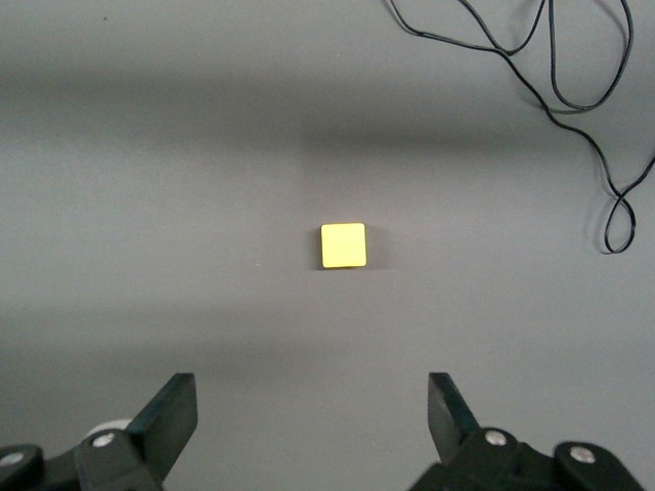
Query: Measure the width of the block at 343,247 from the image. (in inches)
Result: About 2.0 inches.
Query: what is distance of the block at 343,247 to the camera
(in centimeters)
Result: About 46.4 centimeters.
